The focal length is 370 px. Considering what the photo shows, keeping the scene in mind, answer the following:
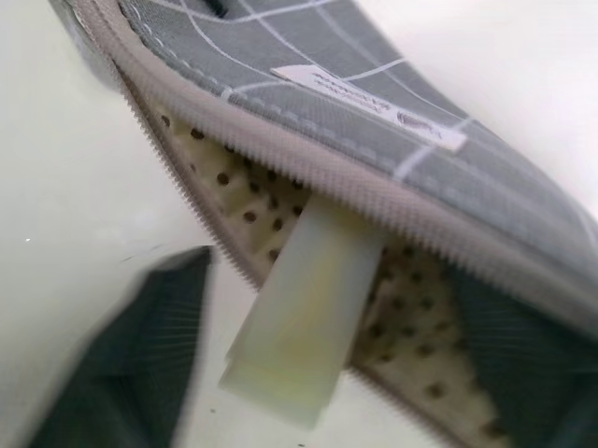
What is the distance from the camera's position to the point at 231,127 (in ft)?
0.224

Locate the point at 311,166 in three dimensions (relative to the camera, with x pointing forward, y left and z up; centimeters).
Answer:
(6.6, -0.3, 1.0)

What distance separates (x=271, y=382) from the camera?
0.252 feet

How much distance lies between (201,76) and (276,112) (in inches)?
0.81

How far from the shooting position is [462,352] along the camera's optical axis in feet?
0.268

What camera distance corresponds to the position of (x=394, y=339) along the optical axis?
0.292 feet

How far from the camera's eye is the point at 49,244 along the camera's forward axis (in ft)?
0.447

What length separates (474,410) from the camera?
3.05 inches

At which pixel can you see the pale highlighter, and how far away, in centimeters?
(305, 308), 7.9 centimeters

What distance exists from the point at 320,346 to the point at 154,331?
34 millimetres

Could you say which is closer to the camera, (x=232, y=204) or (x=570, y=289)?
(x=570, y=289)

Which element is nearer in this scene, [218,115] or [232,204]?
[218,115]

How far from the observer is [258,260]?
0.329 feet

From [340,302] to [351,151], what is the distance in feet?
0.112

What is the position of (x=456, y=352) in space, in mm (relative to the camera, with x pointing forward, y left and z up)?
(82, -36, -29)

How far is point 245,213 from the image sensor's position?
0.327 ft
